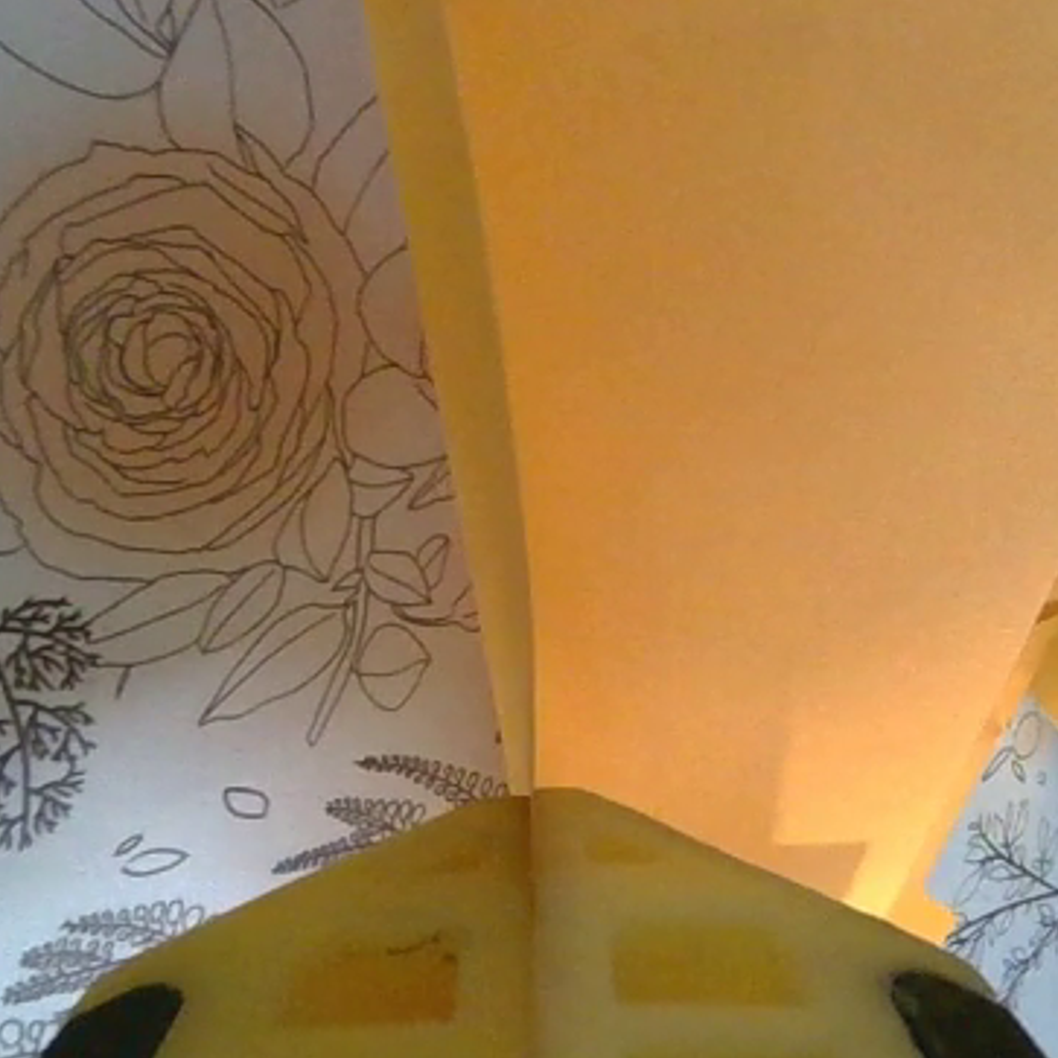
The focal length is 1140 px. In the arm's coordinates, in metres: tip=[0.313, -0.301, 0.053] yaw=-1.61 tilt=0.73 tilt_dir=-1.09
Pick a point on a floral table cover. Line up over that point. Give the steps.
Floral table cover: at (21, 593)
Spot straight below the gripper: (331, 731)
Error right in the image ≈ -0.030 m
Error up in the image ≈ 0.020 m
Image right, in the arm's axes = (cos(yaw), sin(yaw)) = (cos(-1.61), sin(-1.61)) = (-0.039, -0.999)
Image up, in the arm's axes = (-sin(yaw), cos(yaw)) = (0.999, -0.039)
Move = error right · image right + error up · image up = -0.030 · (-0.039, -0.999) + 0.020 · (0.999, -0.039) = (0.021, 0.029) m
Goal = tip + move = (0.313, -0.301) + (0.021, 0.029) = (0.334, -0.272) m
Distance to move = √(0.021² + 0.029²) = 0.036 m
Already lined up (within 0.02 m)? 0.036 ≥ 0.02, so no
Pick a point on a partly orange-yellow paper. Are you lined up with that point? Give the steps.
Partly orange-yellow paper: at (817, 228)
Spot straight below the gripper: (331, 731)
Error right in the image ≈ 0.056 m
Error up in the image ≈ 0.053 m
Image right, in the arm's axes = (cos(yaw), sin(yaw)) = (cos(-1.61), sin(-1.61)) = (-0.039, -0.999)
Image up, in the arm's axes = (-sin(yaw), cos(yaw)) = (0.999, -0.039)
Move = error right · image right + error up · image up = 0.056 · (-0.039, -0.999) + 0.053 · (0.999, -0.039) = (0.051, -0.058) m
Goal = tip + move = (0.313, -0.301) + (0.051, -0.058) = (0.364, -0.359) m
Distance to move = √(0.051² + (-0.058)²) = 0.077 m
Lined up (within 0.02 m)? 0.077 ≥ 0.02, so no
